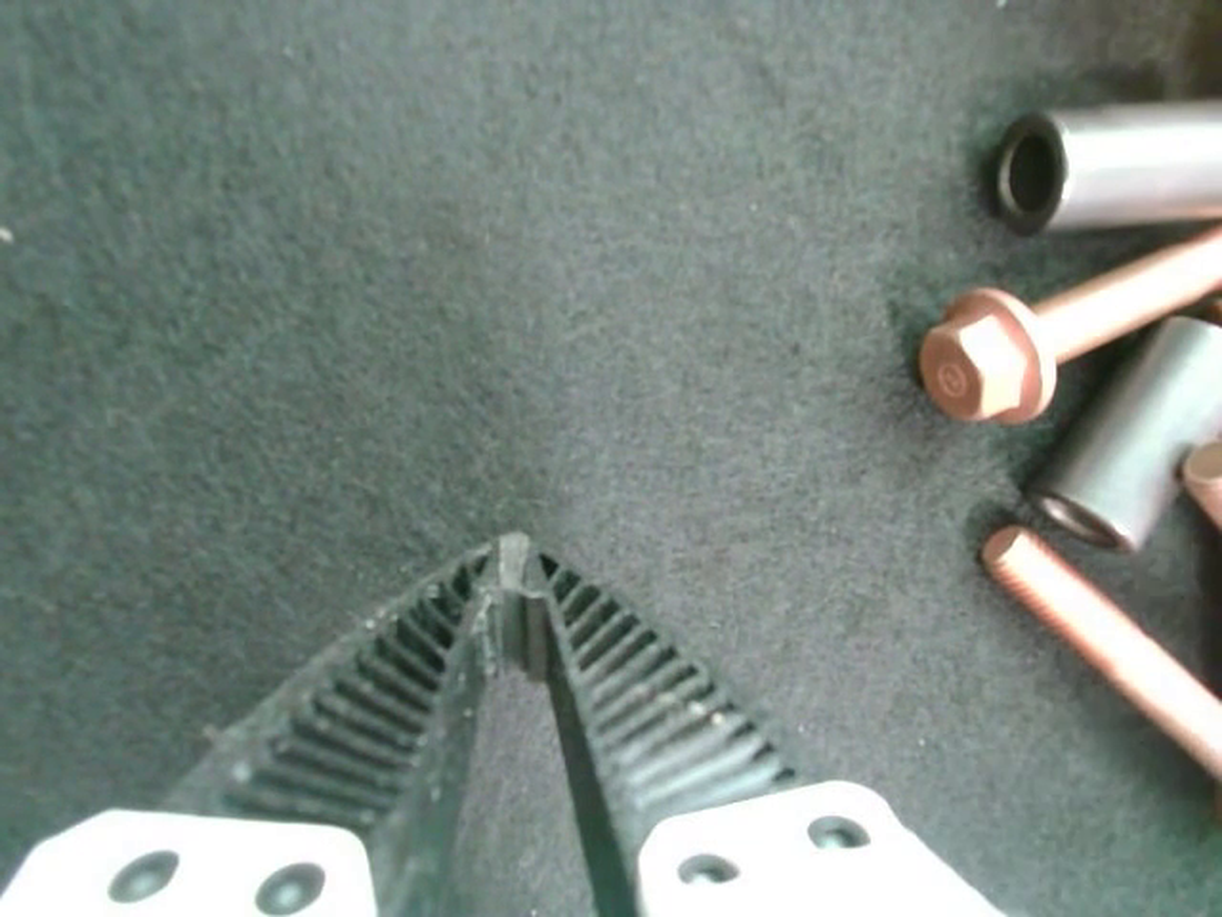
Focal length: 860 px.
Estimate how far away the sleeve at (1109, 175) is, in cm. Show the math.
Actual span ~ 1.7 cm
Endpoints: (1105, 108), (1112, 226)
Span in the image = sqrt((1112 - 1105)**2 + (226 - 108)**2) = 118 px
Distance from the camera = focal length * actual span / span in the image = 860 * 1.7 / 118 = 12.4 cm
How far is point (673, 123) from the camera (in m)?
0.126
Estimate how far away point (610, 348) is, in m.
0.127
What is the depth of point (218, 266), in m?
0.120
